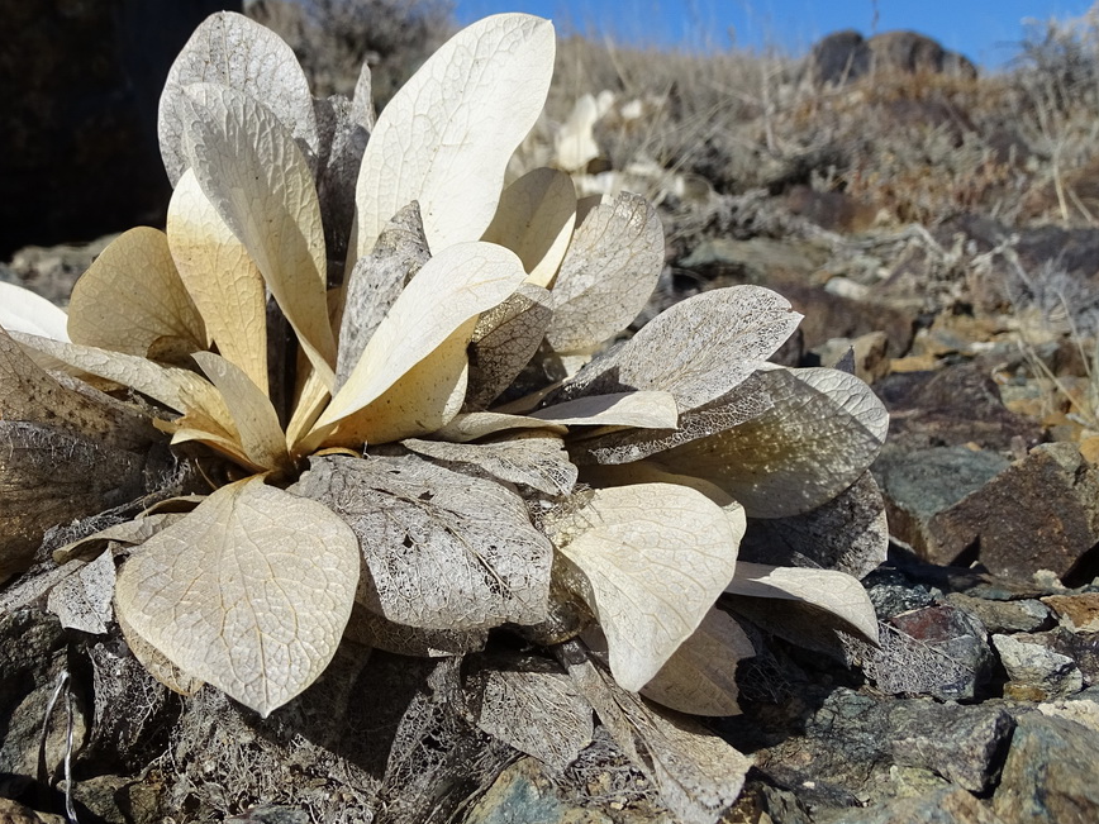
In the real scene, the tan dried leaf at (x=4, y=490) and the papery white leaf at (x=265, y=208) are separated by 0.082 metres, point to point.
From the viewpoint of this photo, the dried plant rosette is 0.342 metres away.
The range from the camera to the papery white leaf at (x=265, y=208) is 0.348 metres.
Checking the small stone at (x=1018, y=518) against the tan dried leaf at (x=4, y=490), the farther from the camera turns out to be the small stone.
